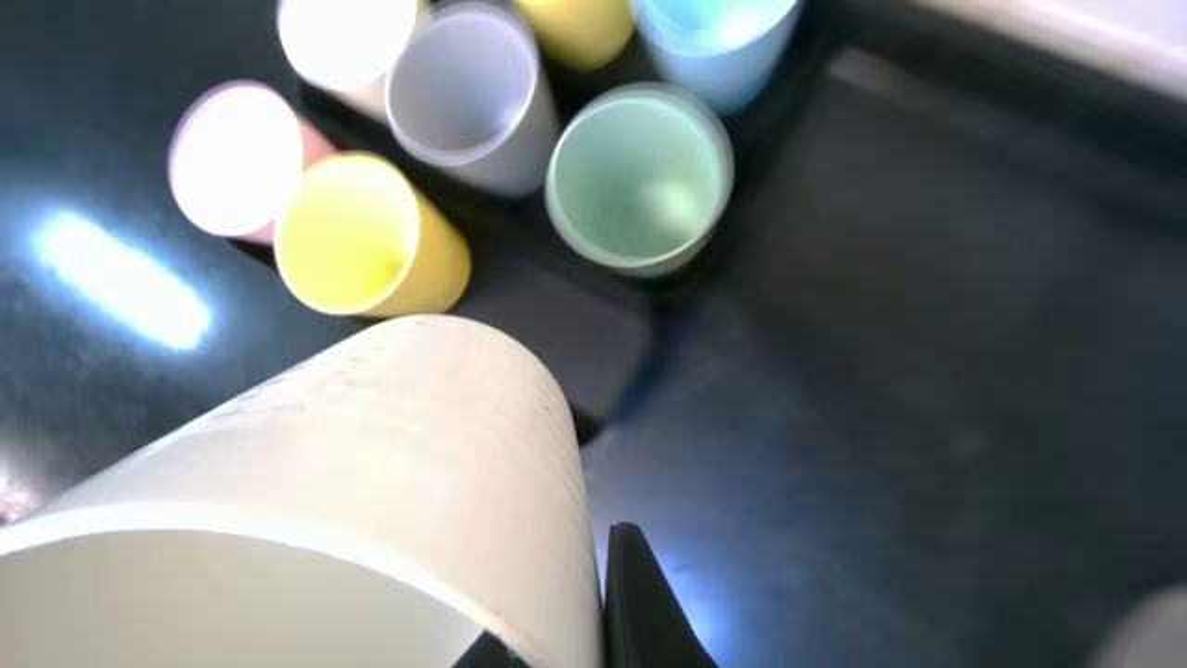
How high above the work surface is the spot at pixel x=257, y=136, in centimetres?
About 8 cm
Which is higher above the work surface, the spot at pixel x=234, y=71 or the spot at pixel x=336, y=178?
The spot at pixel x=336, y=178
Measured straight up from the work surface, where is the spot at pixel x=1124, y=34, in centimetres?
About 5 cm
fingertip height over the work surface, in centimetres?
About 23 cm
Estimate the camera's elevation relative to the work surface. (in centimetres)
About 33 cm
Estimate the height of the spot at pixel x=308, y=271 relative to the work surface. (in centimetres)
About 8 cm
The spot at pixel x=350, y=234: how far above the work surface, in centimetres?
About 6 cm
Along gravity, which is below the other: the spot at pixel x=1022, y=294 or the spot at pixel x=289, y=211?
The spot at pixel x=1022, y=294
